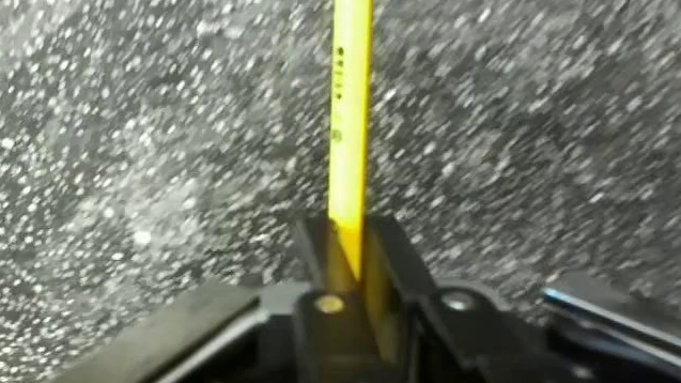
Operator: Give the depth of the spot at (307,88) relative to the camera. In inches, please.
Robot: roughly 11.2 inches
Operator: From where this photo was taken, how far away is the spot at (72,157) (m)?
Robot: roughly 0.270 metres
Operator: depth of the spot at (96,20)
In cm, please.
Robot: roughly 26.0 centimetres
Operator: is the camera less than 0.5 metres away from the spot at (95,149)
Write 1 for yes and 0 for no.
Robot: 1
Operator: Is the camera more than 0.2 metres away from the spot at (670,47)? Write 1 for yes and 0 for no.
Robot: 1
